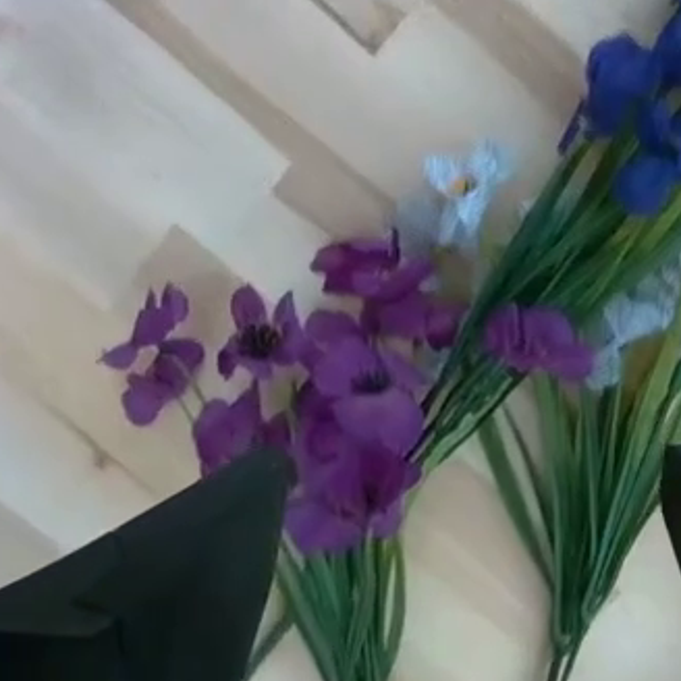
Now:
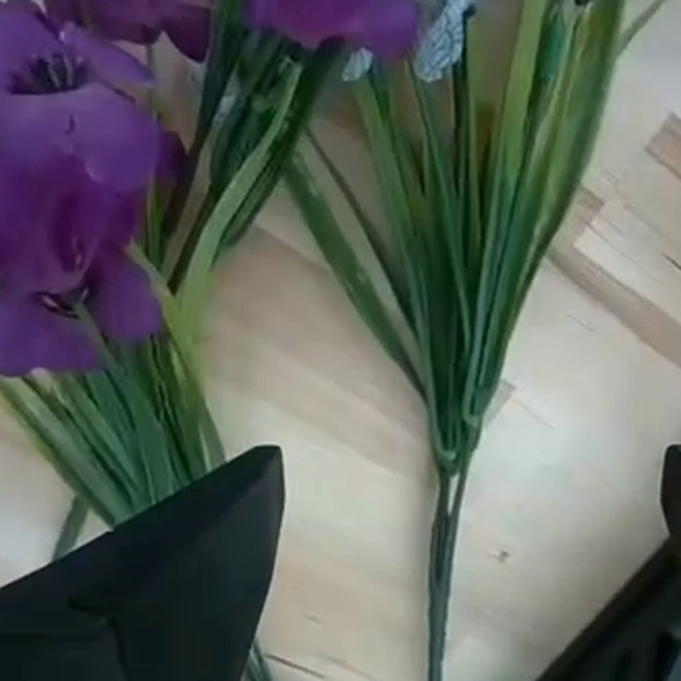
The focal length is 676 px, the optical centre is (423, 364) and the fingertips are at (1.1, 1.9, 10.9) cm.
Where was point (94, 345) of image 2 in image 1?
[355, 535]
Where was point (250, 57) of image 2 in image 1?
[474, 361]
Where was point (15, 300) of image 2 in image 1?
[316, 504]
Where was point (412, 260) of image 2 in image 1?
[558, 490]
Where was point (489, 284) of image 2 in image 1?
[615, 520]
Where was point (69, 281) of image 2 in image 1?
[369, 512]
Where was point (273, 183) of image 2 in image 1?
[472, 431]
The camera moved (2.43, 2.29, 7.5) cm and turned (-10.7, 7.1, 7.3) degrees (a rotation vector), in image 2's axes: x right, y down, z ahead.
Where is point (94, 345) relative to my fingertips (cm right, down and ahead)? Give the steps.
In image 1: (355, 535)
Lens distortion: small
Corrected for the turn = (355, 535) rotated by (10.7, -7.1, -7.3) degrees = (287, 420)
Parallax in x = 287 − 94 = 193 px
Pixels from centre = 287 − 423 = -136 px
Depth = (focal length × move right − pixels from centre × move ahead) ÷ parallax = (676 × 2.43 − (-136) × 7.5) ÷ 193 = (1642.68 − (-1020)) ÷ 193 = 2662.68 ÷ 193 = 13.8 cm
Right of the camera = (x − centre x) × depth ÷ focal length = (94 − 423) × 13.8 ÷ 676 = -6.7 cm
Down from the camera = (y − centre y) × depth ÷ focal length = (345 − 364) × 13.8 ÷ 676 = -0.4 cm
Offset = (right, down, depth) − fingertips = (-6.7, -0.4, 13.8) − (1.1, 1.9, 10.9) = (-7.8, -2.3, 2.9) cm
Between the fingers? no
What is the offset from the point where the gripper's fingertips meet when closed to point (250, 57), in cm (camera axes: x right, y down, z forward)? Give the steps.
In image 1: (474, 361)
Lens distortion: small
Corrected for the turn = (474, 361) rotated by (10.7, -7.1, -7.3) degrees = (381, 232)
Parallax in y = 232 − 57 = 175 px
Pixels from centre = 232 − 364 = -132 px
Depth = (focal length × move down − pixels from centre × move ahead) ÷ parallax = (676 × 2.29 − (-132) × 7.5) ÷ 175 = (1548.04 − (-990)) ÷ 175 = 2538.04 ÷ 175 = 14.5 cm
Right of the camera = (x − centre x) × depth ÷ focal length = (250 − 423) × 14.5 ÷ 676 = -3.7 cm
Down from the camera = (y − centre y) × depth ÷ focal length = (57 − 364) × 14.5 ÷ 676 = -6.6 cm
Offset = (right, down, depth) − fingertips = (-3.7, -6.6, 14.5) − (1.1, 1.9, 10.9) = (-4.8, -8.5, 3.6) cm
Between the fingers? no
